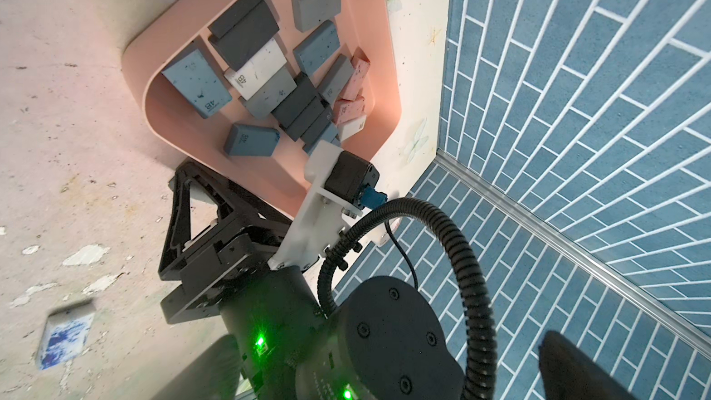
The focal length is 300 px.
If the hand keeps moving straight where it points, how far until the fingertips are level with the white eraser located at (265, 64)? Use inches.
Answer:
7.1
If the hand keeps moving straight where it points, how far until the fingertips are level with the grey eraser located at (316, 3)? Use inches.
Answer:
8.2
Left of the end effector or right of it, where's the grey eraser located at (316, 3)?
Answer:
left
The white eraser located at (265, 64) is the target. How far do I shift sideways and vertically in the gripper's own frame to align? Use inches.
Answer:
left by 3.8 and up by 1.8
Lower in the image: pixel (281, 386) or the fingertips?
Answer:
pixel (281, 386)
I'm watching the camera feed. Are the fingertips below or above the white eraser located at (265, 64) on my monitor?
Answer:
below
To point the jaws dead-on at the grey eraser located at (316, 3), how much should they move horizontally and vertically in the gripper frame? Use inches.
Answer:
left by 2.3 and up by 3.4
